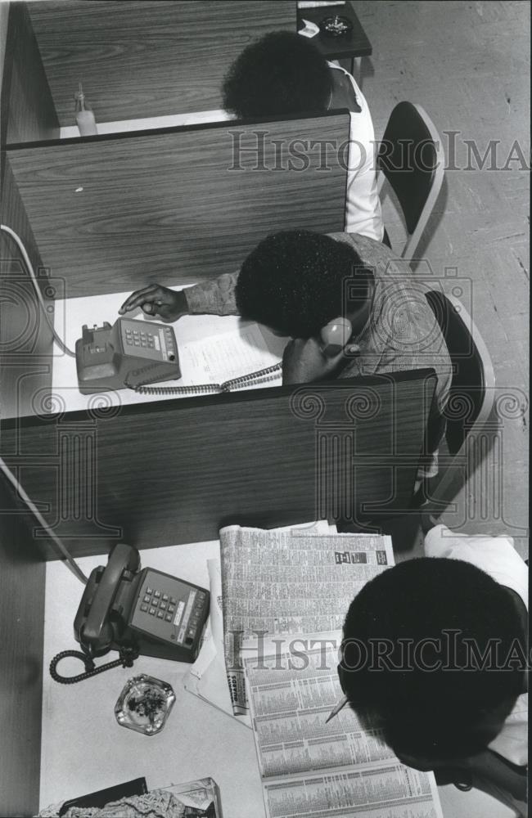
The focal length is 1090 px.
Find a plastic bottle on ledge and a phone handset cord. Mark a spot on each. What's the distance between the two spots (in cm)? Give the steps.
Plastic bottle on ledge: at (84, 114), depth ≈ 243.1 cm
Phone handset cord: at (200, 388), depth ≈ 209.5 cm
Gap in the image plane ≈ 67.8 cm
Depth gap = 243.1 − 209.5 = 33.6 cm
Straight-line distance = √(gap in the image plane² + depth gap²) = √(67.8² + 33.6²) = 75.7 cm
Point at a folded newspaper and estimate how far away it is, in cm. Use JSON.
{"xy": [289, 586], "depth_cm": 185.0}
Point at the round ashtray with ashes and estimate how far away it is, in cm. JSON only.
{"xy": [145, 704], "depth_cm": 181.2}
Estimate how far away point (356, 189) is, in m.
2.267
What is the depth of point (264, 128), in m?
2.029
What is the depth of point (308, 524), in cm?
197.3
